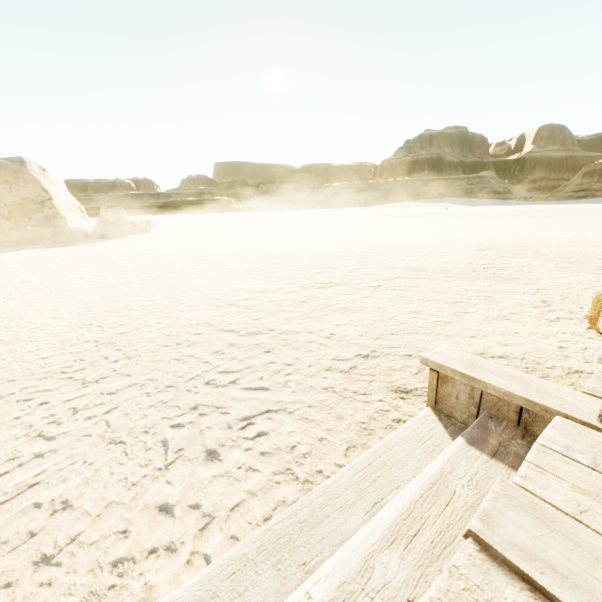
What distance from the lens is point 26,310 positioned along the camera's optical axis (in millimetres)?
4133

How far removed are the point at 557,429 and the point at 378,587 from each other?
2.73ft

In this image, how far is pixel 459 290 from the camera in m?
4.36

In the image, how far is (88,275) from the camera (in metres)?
6.42

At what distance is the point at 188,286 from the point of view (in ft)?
16.9

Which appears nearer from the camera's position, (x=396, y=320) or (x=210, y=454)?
(x=210, y=454)

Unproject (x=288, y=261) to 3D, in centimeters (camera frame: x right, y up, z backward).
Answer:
(-30, 92, -712)

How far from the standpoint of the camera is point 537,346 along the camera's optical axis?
262 cm

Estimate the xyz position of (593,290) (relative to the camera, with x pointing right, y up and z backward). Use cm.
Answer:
(401, 15, -414)

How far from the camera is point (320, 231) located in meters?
15.2

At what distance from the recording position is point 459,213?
32.9 metres

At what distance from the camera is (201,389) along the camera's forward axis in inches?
85.2

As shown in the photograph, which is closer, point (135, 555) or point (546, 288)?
point (135, 555)

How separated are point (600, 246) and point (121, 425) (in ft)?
35.0

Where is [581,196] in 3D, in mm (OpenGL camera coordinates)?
(64597, 24129, -69250)

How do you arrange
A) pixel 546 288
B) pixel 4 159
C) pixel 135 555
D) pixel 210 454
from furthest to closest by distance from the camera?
pixel 4 159 → pixel 546 288 → pixel 210 454 → pixel 135 555

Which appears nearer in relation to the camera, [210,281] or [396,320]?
[396,320]

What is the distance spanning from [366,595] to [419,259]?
683cm

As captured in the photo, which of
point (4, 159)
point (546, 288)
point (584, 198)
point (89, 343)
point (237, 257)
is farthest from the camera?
point (584, 198)

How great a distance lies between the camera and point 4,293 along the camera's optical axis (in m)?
5.09

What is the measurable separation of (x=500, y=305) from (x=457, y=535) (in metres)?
3.47

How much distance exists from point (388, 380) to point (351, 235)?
1116cm

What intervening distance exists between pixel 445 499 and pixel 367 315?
2552 mm
